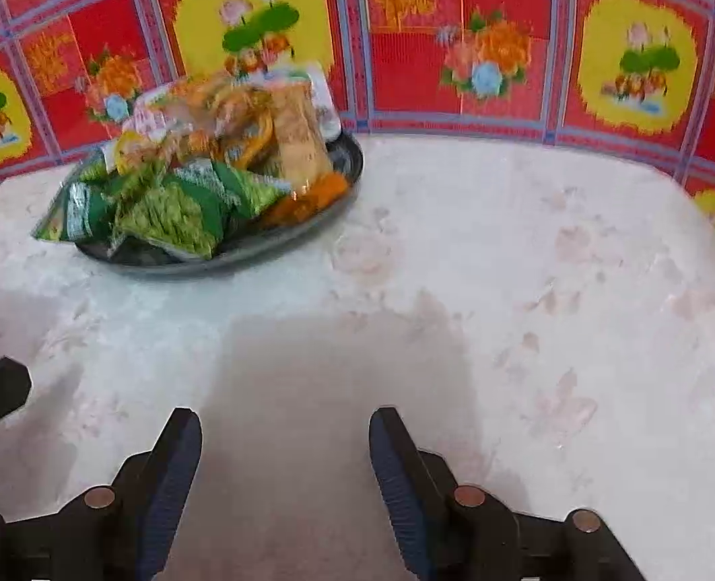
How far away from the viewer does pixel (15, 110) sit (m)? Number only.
0.269
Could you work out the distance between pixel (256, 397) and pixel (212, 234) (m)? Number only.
0.064
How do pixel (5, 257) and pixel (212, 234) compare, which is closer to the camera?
pixel (212, 234)
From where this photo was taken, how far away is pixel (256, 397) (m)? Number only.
0.138
